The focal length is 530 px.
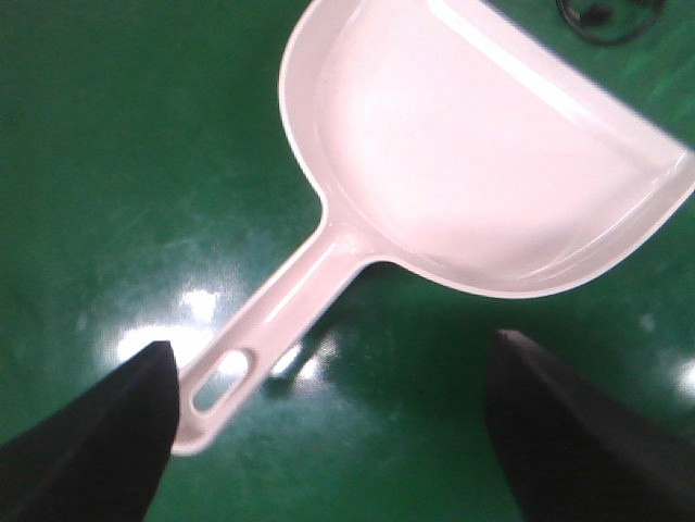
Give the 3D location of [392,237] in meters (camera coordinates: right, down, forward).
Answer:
(0.036, 0.000, 0.318)

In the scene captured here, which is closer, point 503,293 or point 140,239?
point 503,293

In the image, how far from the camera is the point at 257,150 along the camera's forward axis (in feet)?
1.119

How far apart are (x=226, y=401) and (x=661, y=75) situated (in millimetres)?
308

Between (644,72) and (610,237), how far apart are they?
108 millimetres

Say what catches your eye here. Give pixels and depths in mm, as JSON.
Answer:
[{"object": "handle", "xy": [288, 326], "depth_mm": 250}]

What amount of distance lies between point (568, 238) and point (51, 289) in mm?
315

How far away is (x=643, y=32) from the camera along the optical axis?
1.071ft

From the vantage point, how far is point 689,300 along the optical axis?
300 mm

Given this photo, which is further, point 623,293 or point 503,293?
point 623,293

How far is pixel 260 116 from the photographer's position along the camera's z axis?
0.344m

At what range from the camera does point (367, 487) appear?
30.4 cm

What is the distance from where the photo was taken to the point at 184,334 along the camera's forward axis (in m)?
0.330

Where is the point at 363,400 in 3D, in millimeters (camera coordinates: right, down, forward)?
(18, 94, 311)

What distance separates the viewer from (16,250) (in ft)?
1.150

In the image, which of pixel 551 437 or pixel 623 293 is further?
pixel 623 293

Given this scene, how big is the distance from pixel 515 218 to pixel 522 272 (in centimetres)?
3.3

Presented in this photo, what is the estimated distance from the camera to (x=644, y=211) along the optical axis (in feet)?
0.965
